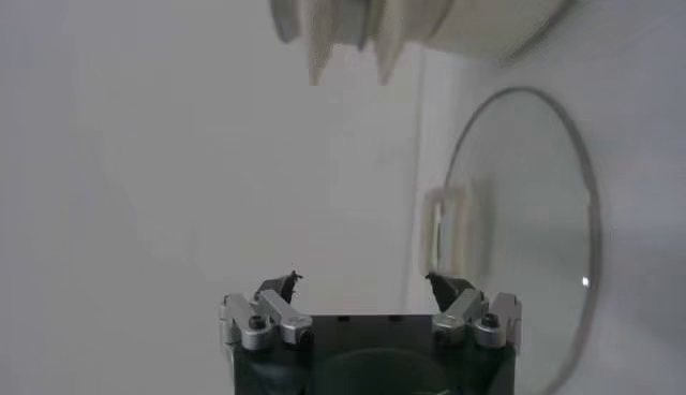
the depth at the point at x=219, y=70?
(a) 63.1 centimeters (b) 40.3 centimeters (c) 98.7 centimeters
a
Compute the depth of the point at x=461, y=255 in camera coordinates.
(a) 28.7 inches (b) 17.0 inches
b
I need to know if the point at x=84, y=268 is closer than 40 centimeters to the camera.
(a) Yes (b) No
b
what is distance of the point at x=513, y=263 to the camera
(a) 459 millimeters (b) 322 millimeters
b
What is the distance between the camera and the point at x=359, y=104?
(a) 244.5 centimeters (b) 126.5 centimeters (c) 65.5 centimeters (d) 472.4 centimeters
c
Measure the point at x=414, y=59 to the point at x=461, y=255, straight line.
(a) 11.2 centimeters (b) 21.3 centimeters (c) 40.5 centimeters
c
